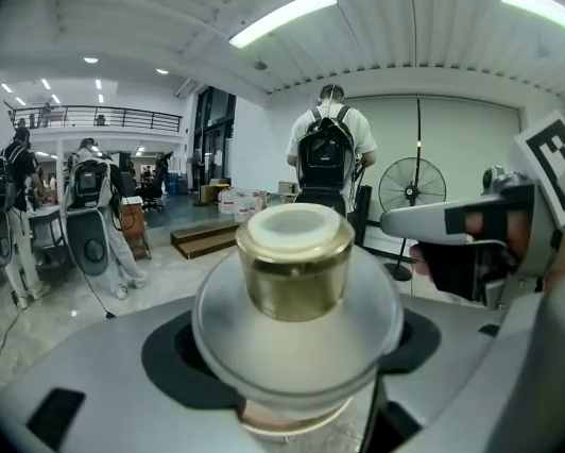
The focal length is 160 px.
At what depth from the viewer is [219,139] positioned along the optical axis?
4.693 m

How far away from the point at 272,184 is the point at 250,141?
125.8 centimetres

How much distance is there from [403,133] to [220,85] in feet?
10.017

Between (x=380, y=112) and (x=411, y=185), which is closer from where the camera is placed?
(x=411, y=185)

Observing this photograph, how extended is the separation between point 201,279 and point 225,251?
690 millimetres

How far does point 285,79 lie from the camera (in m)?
2.162

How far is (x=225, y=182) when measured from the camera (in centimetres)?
444.6

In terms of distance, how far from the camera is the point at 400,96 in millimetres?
1612

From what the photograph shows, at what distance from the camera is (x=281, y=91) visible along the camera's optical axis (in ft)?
8.388

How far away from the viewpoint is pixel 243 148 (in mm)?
3616

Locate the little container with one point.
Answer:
(294, 261)

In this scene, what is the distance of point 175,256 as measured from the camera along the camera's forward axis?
1.909 m

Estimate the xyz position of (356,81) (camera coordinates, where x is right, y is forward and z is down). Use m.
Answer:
(1.128, 1.757, -2.232)

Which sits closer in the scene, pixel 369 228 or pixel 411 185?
pixel 411 185

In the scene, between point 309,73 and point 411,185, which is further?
point 309,73

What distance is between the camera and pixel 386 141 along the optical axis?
198.4 centimetres

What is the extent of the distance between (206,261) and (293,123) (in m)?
2.756

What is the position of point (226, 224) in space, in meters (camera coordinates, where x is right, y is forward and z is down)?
(-0.968, 2.718, -0.019)
